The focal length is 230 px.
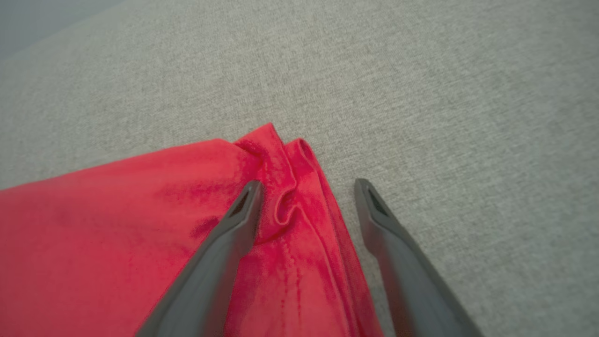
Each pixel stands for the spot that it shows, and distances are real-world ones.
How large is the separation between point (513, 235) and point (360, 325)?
6.5 centimetres

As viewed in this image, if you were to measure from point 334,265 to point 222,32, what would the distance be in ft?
0.543

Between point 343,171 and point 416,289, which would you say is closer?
point 416,289

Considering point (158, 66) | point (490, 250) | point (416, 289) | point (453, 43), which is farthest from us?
point (158, 66)

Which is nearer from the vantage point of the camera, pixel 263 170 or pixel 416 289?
pixel 416 289

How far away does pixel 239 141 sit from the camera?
0.374 ft

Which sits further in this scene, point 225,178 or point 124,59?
point 124,59

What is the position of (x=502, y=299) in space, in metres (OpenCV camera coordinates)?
(0.071, 0.046, 0.077)

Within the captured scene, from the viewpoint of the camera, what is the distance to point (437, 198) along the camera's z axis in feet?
0.301

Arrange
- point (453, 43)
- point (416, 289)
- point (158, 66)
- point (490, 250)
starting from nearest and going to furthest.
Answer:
1. point (416, 289)
2. point (490, 250)
3. point (453, 43)
4. point (158, 66)

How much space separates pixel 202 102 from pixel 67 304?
11.5cm

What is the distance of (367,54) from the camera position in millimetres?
127

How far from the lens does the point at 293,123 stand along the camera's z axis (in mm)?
116

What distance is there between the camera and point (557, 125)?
0.312 feet

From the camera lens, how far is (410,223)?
3.54 inches

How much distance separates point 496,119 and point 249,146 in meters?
0.113

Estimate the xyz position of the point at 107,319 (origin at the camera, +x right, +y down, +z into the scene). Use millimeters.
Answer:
(-79, 63, 91)

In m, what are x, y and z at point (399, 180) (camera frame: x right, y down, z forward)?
(0.042, 0.005, 0.097)

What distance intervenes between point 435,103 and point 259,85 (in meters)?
0.091

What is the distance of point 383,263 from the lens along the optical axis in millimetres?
75

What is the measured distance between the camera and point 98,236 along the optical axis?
106mm

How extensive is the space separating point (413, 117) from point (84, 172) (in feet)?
0.568

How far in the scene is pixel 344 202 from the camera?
9.7 cm
